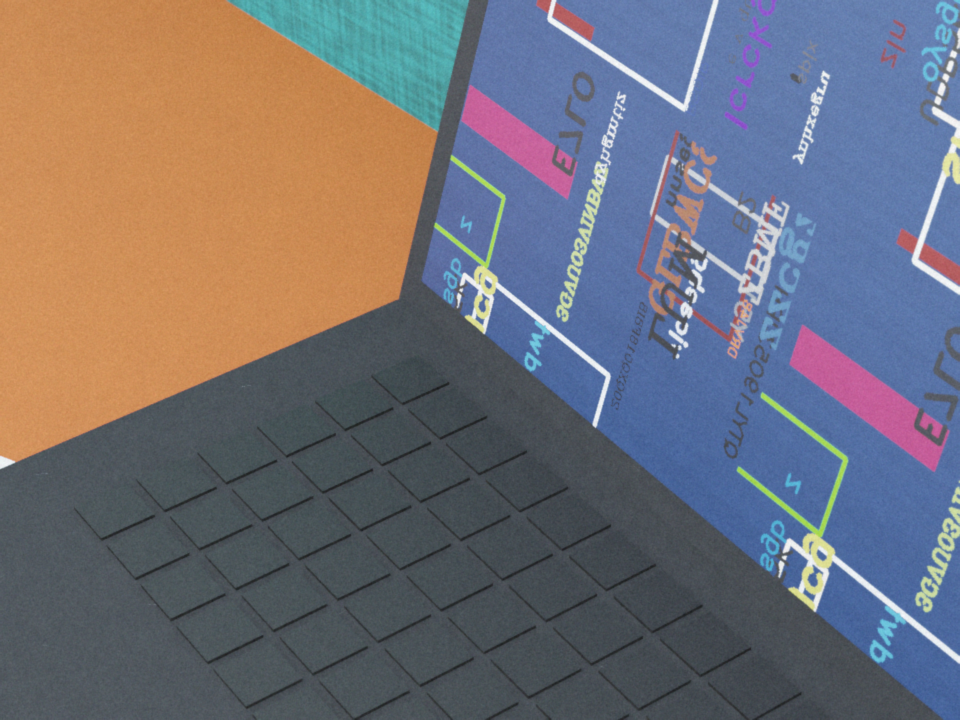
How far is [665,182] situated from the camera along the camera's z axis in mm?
606

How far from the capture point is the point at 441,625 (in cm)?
59.1

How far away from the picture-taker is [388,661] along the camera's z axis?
58.3 centimetres

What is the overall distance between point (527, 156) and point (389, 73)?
171 millimetres

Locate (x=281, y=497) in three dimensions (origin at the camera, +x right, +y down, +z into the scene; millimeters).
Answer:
(-53, 37, 632)

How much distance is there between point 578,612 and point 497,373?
100 millimetres

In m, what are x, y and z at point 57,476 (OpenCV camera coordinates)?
(-0.115, 0.032, 0.644)

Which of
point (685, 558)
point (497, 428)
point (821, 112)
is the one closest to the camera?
point (821, 112)

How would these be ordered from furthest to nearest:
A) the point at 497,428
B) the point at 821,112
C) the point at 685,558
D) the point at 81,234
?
the point at 81,234 → the point at 497,428 → the point at 685,558 → the point at 821,112

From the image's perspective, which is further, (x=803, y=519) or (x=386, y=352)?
(x=386, y=352)

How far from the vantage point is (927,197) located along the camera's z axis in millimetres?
537

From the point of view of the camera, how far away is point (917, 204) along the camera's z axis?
1.769 feet

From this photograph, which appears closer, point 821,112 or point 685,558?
point 821,112

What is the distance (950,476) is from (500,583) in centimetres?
12.5

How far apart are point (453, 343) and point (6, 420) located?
0.132 m

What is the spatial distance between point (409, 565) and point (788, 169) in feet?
0.465

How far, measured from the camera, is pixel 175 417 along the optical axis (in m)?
0.662

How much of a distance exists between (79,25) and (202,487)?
28.9 centimetres

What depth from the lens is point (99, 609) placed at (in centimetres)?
60.1

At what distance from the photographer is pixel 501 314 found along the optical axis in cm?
66.7

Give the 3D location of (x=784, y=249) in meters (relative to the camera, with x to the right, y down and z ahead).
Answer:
(0.074, -0.027, 0.575)

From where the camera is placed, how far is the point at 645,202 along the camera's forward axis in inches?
24.15
